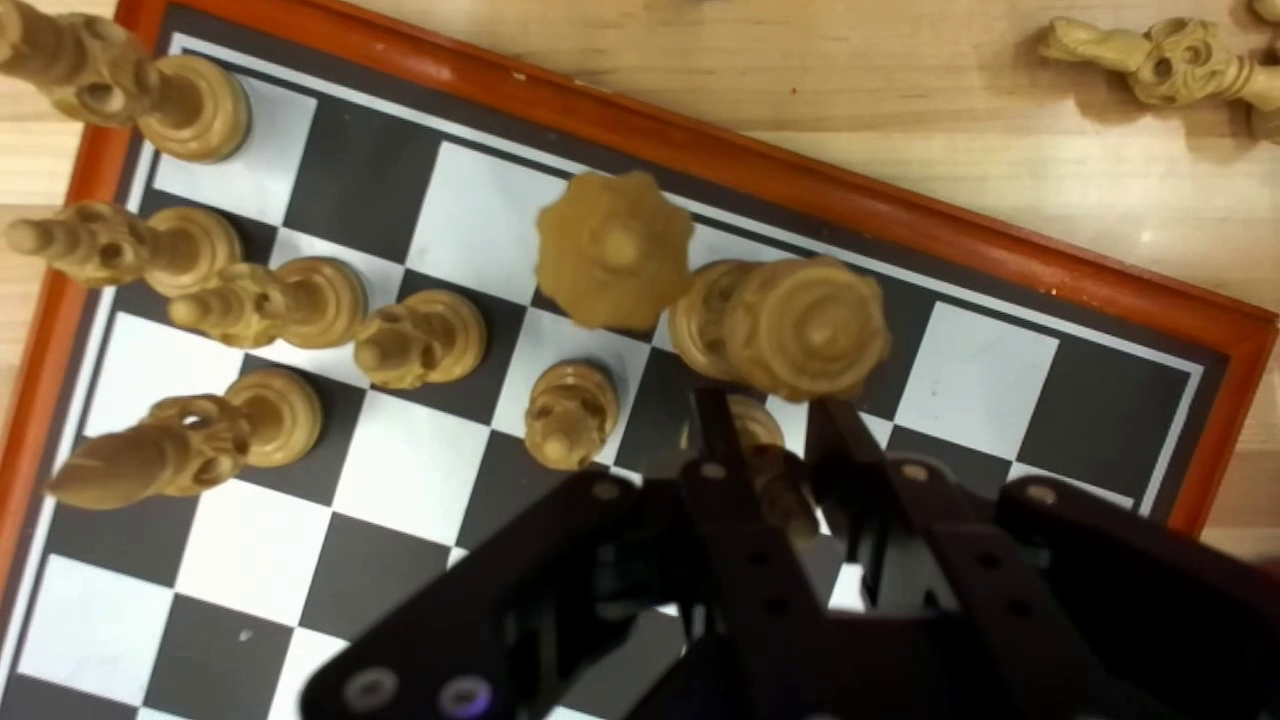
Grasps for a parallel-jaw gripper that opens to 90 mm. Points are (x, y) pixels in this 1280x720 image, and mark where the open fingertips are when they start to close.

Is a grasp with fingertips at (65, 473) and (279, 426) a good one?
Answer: Yes

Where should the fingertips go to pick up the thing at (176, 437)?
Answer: [[47, 418], [294, 485]]

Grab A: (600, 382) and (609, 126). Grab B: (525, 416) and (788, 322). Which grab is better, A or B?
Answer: A

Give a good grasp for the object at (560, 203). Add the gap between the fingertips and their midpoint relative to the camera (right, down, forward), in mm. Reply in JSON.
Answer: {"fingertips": [[484, 303], [750, 210]], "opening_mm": 50, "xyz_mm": [-4, -19, 131]}

